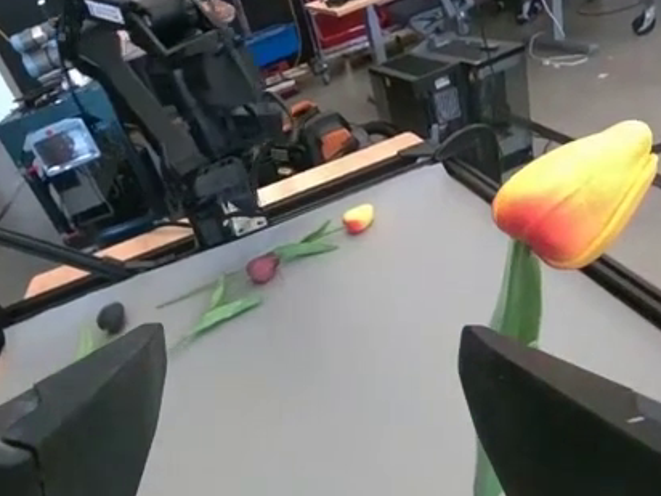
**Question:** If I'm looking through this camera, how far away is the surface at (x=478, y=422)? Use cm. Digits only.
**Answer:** 10.2

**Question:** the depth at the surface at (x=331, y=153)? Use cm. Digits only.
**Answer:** 196.0

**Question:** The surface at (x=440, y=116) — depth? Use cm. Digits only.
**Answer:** 230.1

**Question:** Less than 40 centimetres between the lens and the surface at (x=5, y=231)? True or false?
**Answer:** False.

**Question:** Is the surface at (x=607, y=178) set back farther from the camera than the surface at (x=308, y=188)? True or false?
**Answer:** False.

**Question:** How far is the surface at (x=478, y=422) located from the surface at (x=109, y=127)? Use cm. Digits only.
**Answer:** 270.5

